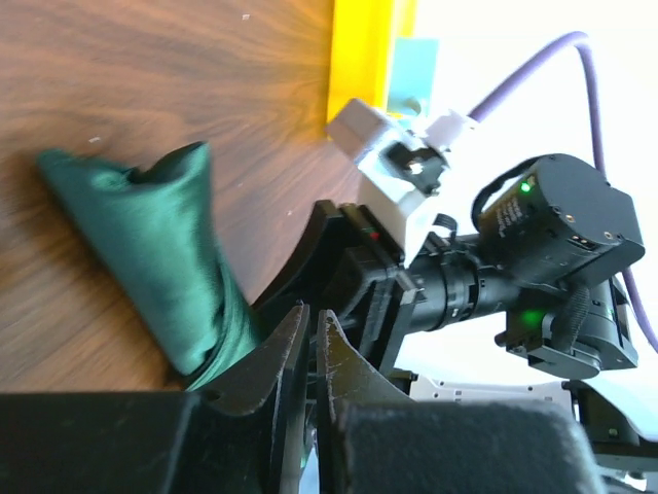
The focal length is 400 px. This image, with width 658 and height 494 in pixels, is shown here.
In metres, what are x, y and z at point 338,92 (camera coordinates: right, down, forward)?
(0.003, -0.163, 0.411)

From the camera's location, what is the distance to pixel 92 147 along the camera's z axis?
0.464 feet

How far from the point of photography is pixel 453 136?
0.17m

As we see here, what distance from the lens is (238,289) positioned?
0.20 m

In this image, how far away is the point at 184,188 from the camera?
141 millimetres

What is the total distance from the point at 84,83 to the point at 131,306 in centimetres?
9.0

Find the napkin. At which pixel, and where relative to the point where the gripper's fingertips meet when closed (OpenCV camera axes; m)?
[155,237], offset (-0.056, -0.029, -0.007)

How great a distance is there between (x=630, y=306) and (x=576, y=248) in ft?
0.49

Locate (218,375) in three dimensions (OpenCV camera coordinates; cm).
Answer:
(-2.5, 2.6, 8.4)

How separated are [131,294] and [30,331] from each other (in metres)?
0.04

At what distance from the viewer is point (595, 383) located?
0.32 m

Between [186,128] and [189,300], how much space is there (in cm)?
8.5

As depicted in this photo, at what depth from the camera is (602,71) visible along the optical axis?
60.0 cm

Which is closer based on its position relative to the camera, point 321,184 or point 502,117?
point 321,184

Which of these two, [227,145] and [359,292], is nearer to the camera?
[359,292]

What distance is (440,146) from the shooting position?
16.7 centimetres

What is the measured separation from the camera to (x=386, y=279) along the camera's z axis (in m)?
0.19

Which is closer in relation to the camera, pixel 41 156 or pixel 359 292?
pixel 41 156
